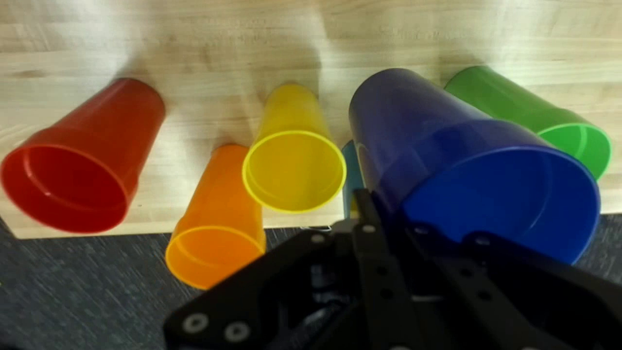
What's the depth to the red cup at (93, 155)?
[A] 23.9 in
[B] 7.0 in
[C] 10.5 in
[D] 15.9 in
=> C
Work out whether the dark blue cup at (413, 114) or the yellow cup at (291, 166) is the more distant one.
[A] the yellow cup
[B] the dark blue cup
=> A
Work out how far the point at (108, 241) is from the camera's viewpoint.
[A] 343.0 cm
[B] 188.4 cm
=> B
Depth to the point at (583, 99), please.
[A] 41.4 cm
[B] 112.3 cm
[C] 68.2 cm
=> A
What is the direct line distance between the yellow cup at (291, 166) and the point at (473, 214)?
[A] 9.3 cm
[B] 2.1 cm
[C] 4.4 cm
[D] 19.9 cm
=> D
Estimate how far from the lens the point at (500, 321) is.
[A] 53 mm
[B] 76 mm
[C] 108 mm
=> B
